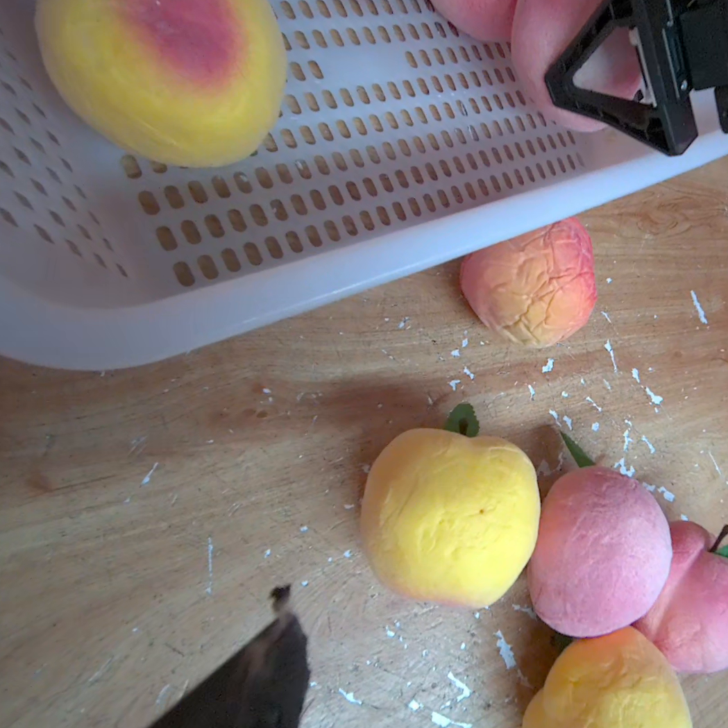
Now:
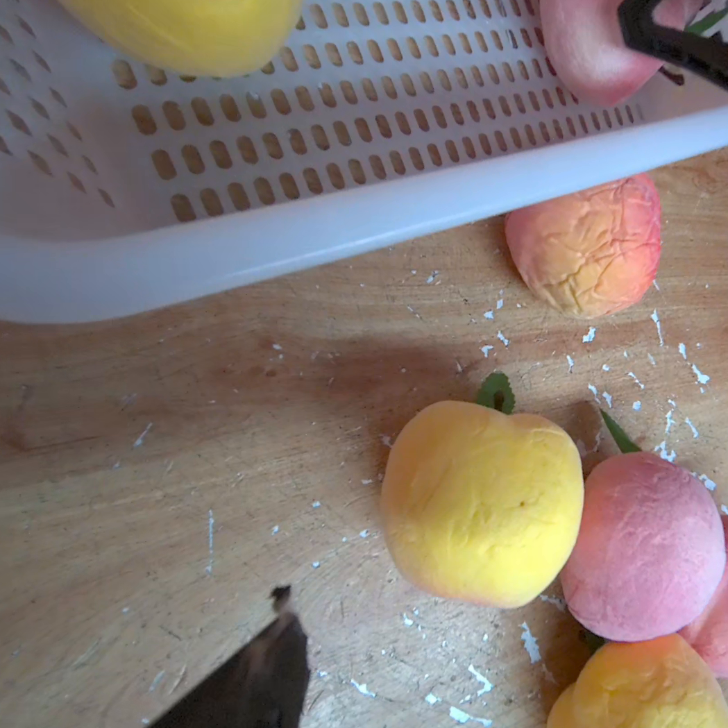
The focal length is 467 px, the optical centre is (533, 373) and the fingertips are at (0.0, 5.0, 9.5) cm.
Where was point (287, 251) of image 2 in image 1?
[272, 305]
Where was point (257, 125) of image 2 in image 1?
[244, 199]
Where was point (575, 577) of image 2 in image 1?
[539, 580]
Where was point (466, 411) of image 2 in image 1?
[431, 435]
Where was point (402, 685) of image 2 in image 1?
[386, 692]
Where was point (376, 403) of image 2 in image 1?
[356, 436]
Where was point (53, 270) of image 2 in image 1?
[86, 327]
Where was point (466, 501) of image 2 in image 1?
[432, 511]
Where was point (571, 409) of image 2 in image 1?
[534, 433]
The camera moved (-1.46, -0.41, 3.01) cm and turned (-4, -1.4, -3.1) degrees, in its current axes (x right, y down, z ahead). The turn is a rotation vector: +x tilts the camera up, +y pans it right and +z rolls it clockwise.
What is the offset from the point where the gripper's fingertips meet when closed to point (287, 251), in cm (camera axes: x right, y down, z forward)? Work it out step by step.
Same point in image 1: (272, 305)
Lens distortion: small, but non-square pixels can throw off triangulation
Depth by eye ~ 10.1 cm
Right of the camera = (x - centre x) * depth / focal length = (287 - 533) * 10.1 / 467 = -5.3 cm
Down from the camera = (y - centre y) * depth / focal length = (251 - 373) * 10.1 / 467 = -2.6 cm
From the fingertips = (right, down, depth) - fingertips = (-5.3, -2.6, 10.1) - (0.0, 5.0, 9.5) = (-5.3, -7.6, 0.6) cm
Is that point where the fingertips would close? no
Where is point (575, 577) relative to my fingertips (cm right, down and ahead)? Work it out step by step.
Same point in image 1: (539, 580)
Lens distortion: small
Without the rotation = (539, 580) rotated by (4, 1.4, 3.1) degrees = (540, 542)
Parallax in x = 540 - 575 = -35 px
Pixels from centre = 540 - 533 = 7 px
Depth = (focal length * move right - pixels from centre * move ahead) / parallax = (467 * (-1.46) - 7 * 3.01) / (-35) = (-681.82 - 21.07) / (-35) = -702.89 / (-35) = 20.1 cm
Right of the camera ~ 1.8 cm
Down from the camera ~ 8.2 cm
From the fingertips = (right, down, depth) - fingertips = (1.8, 8.2, 20.1) - (0.0, 5.0, 9.5) = (1.8, 3.2, 10.6) cm
Is that point where the fingertips would close? no
